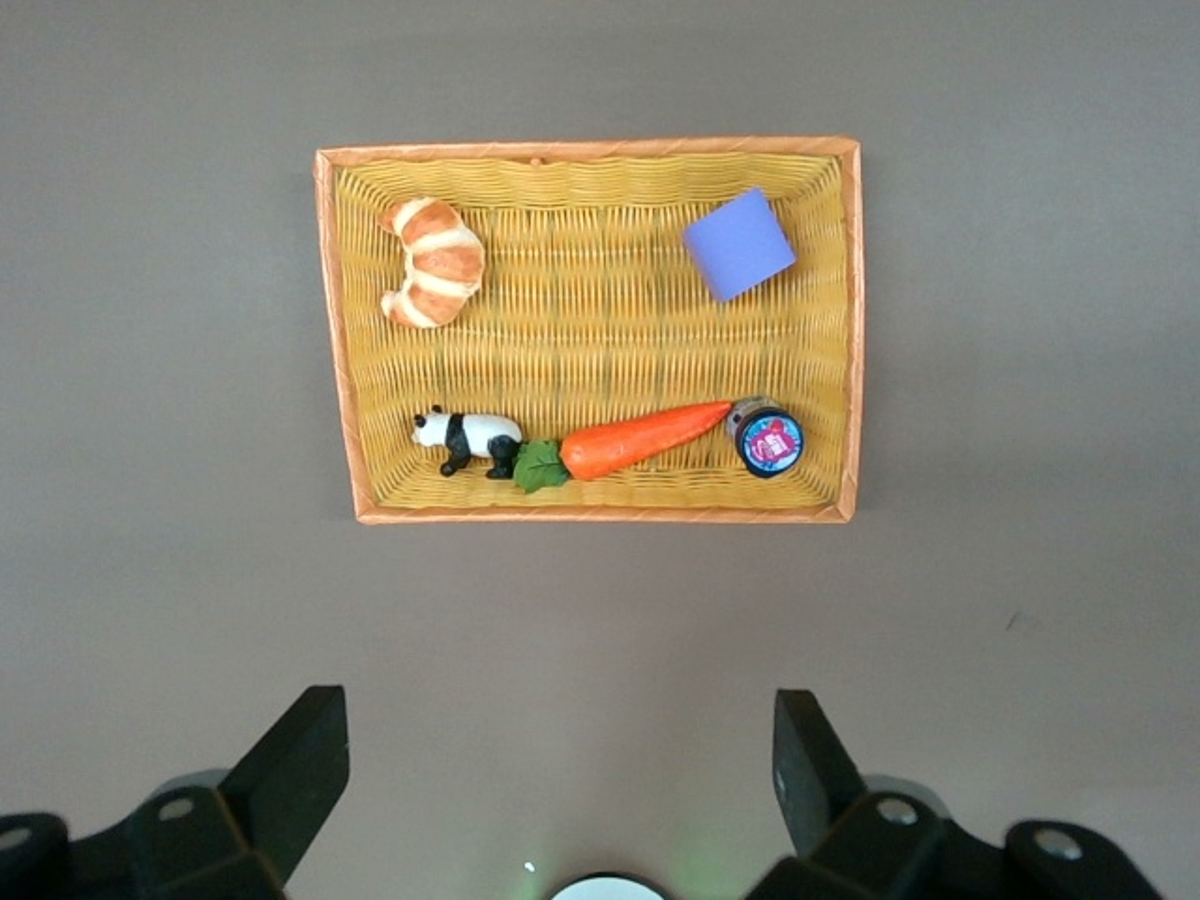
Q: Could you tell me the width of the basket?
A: ~0.278 metres
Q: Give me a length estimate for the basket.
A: ~0.397 metres
